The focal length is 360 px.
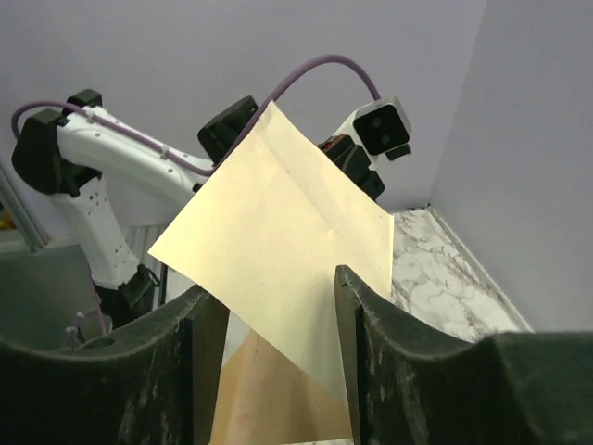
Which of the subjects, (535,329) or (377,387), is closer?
(377,387)

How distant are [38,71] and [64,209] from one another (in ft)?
1.125

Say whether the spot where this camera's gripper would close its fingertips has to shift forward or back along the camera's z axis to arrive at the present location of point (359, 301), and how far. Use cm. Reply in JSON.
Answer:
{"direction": "back", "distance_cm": 4.9}

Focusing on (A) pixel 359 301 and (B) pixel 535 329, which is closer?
(A) pixel 359 301

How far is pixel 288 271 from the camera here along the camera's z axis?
14.9cm

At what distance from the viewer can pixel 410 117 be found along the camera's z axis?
0.896 meters

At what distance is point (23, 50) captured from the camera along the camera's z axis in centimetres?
63.7

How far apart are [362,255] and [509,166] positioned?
0.720 metres

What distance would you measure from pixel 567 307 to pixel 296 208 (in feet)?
2.370

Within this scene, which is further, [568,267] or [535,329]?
[535,329]

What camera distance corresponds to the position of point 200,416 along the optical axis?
0.095 metres

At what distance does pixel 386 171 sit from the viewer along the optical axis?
987 millimetres

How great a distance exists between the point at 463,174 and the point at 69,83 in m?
0.898

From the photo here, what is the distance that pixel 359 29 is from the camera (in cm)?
73.6

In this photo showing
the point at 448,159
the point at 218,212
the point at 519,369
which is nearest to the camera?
the point at 519,369

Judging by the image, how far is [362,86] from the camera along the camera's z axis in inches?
32.14

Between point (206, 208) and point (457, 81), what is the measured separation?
897mm

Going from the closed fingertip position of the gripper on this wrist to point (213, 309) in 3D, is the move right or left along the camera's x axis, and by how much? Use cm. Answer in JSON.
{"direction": "left", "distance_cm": 2.1}

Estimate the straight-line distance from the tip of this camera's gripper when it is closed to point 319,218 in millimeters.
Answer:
39

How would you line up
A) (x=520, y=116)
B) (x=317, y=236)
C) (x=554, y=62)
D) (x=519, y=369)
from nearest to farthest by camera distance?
1. (x=519, y=369)
2. (x=317, y=236)
3. (x=554, y=62)
4. (x=520, y=116)

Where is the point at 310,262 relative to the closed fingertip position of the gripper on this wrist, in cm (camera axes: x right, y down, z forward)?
(1.1, -0.3, 1.1)

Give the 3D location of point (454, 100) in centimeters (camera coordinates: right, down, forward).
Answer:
(38.4, -30.8, 89.2)

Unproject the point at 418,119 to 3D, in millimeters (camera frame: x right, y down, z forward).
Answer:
(297, -264, 903)

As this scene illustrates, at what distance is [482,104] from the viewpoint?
32.23 inches

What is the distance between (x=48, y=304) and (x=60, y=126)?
1.658 ft

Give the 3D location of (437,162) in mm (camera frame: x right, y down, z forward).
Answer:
(385, -173, 1007)

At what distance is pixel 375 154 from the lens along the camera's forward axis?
0.347 m
